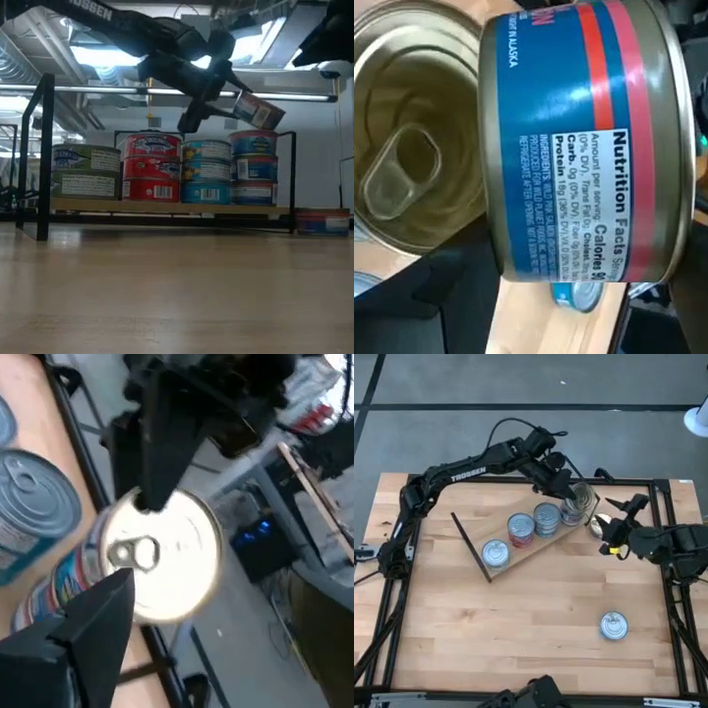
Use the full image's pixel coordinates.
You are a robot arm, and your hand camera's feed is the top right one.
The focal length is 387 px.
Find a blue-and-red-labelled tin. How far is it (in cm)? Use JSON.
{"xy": [588, 143], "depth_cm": 7.9}
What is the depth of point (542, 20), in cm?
9.0
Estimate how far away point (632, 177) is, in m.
0.080
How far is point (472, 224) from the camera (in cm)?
8.9
